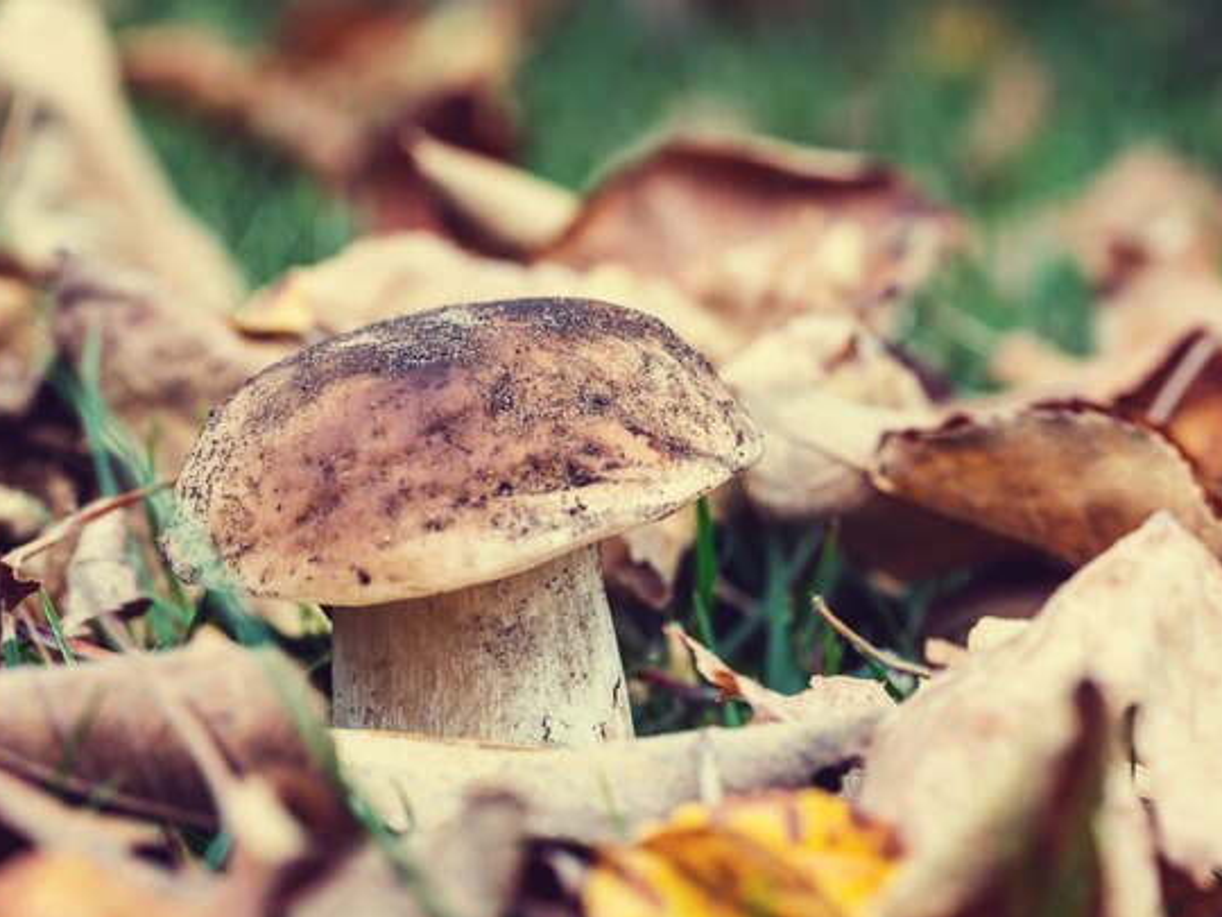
Operator: Okay, and how long is the speckled mushroom cap at 453,453? Roughly is fine.
Robot: 8 cm
Operator: depth of the speckled mushroom cap at 453,453
Roughly is fine.
Robot: 37 cm
Operator: Which lies at a shorter distance from the camera: the curled dry leaf at 596,773 or the twig at 867,646?
Robot: the curled dry leaf
